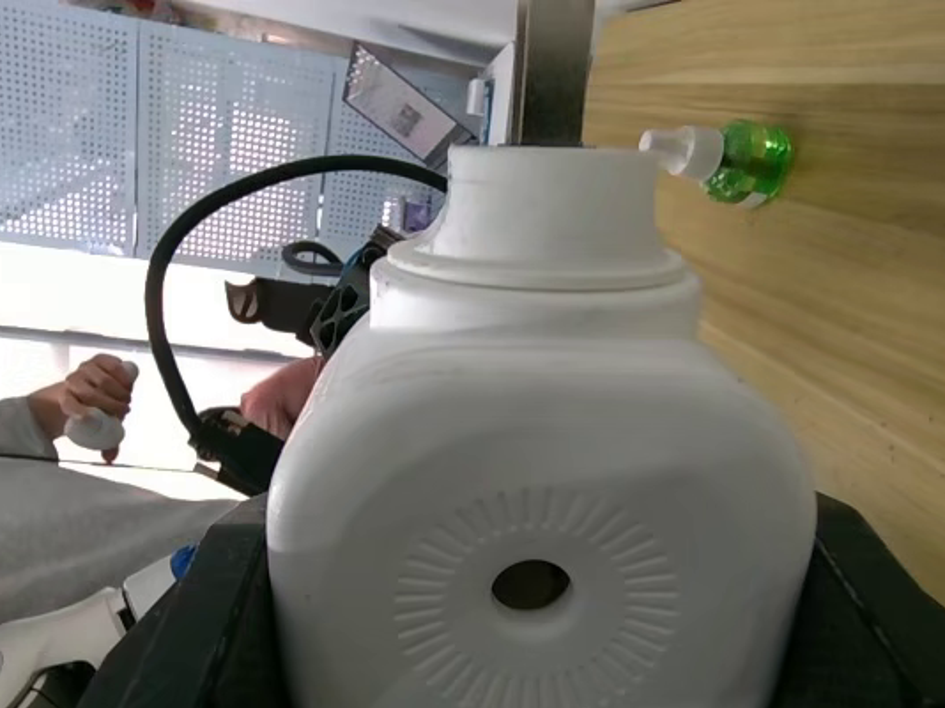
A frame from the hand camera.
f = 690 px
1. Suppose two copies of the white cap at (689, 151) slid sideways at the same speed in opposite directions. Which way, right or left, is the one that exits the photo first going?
right
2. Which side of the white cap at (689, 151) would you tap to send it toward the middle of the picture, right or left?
right
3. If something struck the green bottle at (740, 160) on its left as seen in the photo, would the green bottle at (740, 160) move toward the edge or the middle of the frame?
the edge
